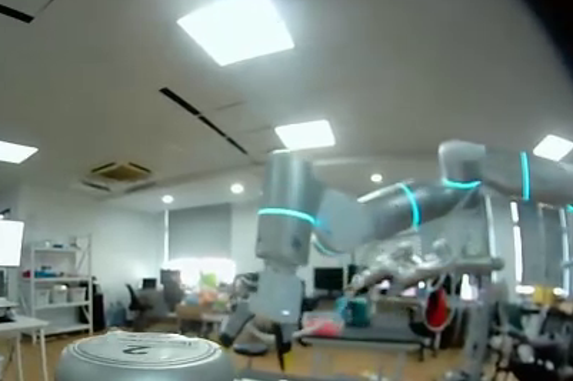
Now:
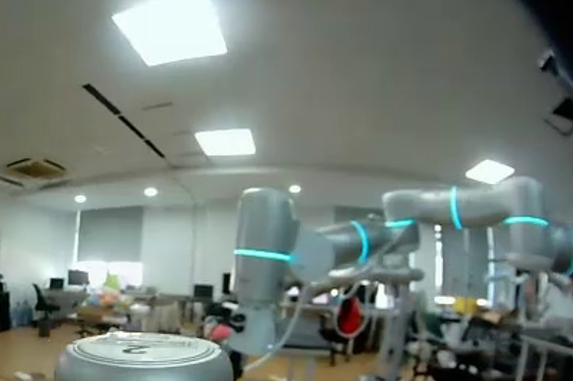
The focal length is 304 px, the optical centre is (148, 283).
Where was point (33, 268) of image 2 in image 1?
[126, 269]
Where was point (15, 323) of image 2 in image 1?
[109, 323]
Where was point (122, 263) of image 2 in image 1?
[213, 260]
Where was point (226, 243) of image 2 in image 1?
hidden
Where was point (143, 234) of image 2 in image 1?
[232, 231]
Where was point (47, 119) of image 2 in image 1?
[128, 124]
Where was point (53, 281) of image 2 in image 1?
[145, 281]
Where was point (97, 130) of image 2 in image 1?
[179, 132]
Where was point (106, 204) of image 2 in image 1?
[193, 203]
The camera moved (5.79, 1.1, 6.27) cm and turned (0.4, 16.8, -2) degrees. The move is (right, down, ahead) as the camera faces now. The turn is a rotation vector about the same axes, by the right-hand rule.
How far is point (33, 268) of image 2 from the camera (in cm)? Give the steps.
Same point in image 1: (126, 269)
Lens distortion: too large to triangulate
Estimated depth ≈ 536.6 cm
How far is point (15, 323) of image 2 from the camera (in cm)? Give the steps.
Same point in image 1: (109, 323)
Lens distortion: too large to triangulate
Estimated depth ≈ 507.3 cm
